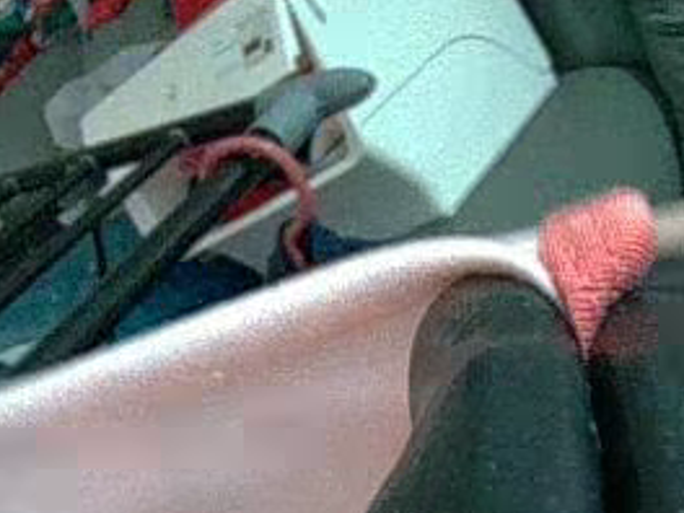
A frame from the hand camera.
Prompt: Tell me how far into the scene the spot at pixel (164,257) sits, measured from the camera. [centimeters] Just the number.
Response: 48

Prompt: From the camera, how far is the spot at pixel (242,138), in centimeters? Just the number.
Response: 54

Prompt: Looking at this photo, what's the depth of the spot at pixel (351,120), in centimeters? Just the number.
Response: 93

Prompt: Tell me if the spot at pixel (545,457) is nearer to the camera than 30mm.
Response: No.

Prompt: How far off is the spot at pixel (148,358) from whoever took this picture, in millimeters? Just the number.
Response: 122

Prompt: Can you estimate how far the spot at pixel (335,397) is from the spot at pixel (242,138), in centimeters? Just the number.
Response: 43

